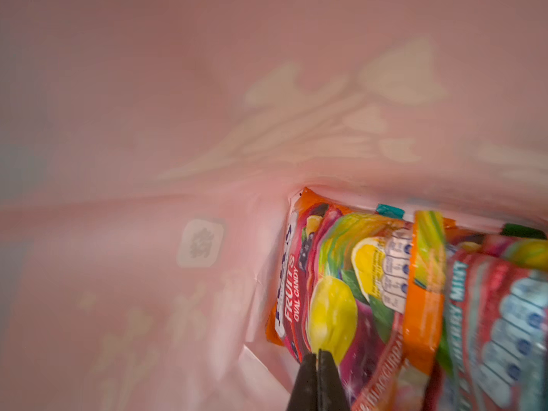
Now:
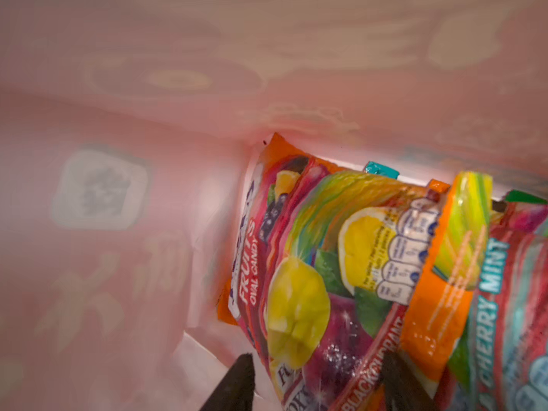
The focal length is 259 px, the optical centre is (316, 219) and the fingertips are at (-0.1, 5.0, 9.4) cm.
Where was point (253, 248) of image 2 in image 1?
[295, 276]
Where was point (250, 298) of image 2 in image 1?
[293, 316]
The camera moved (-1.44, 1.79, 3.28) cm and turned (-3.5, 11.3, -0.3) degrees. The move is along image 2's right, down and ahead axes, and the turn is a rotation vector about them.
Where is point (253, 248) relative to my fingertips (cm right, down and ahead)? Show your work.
In image 1: (295, 276)
Lens distortion: small, but non-square pixels can throw off triangulation
Depth ≈ 14.1 cm
Right of the camera ≈ -3.4 cm
Down from the camera ≈ 1.4 cm
Offset = (right, down, depth) − fingertips = (-3.4, 1.4, 14.1) − (-0.1, 5.0, 9.4) = (-3.3, -3.6, 4.7) cm
Between the fingers? no
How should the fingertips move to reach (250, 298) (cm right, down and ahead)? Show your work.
In image 1: (293, 316)
Lens distortion: small, but non-square pixels can throw off triangulation
Depth ≈ 14.0 cm
Right of the camera ≈ -3.6 cm
Down from the camera ≈ 4.0 cm
Offset = (right, down, depth) − fingertips = (-3.6, 4.0, 14.0) − (-0.1, 5.0, 9.4) = (-3.5, -1.0, 4.6) cm
Between the fingers? no
